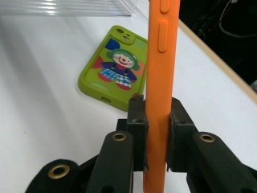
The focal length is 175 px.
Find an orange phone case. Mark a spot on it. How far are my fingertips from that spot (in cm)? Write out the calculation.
Where the fingertips would meet: pixel (149, 106), depth: about 11.2 cm
Orange phone case: pixel (160, 80), depth: about 7.4 cm
Ahead = object depth - fingertip depth = 7.4 - 11.2 = -3.8 cm
Right of the fingertips: about 0.1 cm
Down from the fingertips: about -1.3 cm
Distance = sqrt(ahead^2 + right^2 + down^2) = sqrt((-3.8)^2 + 0.1^2 + (-1.3)^2) = 4.0 cm
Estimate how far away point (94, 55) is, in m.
0.221
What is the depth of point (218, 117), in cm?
26.6
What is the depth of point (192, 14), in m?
1.388
